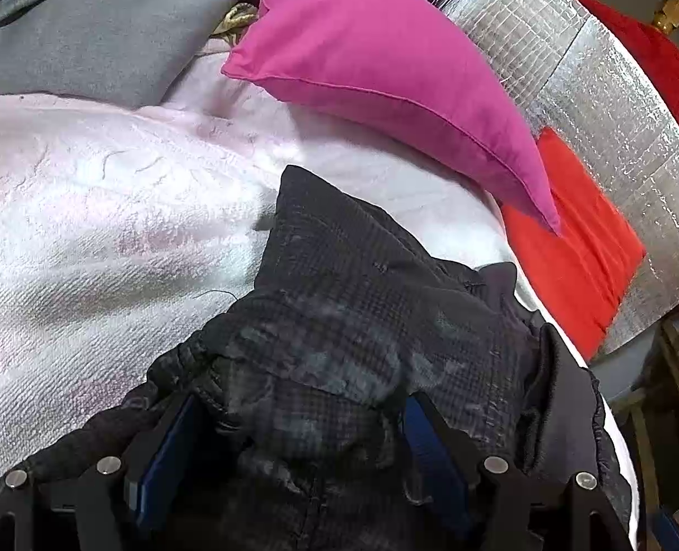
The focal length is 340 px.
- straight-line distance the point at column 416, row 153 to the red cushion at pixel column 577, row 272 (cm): 46.0
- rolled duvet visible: No.
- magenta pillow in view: Yes.
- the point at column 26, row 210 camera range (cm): 11.8
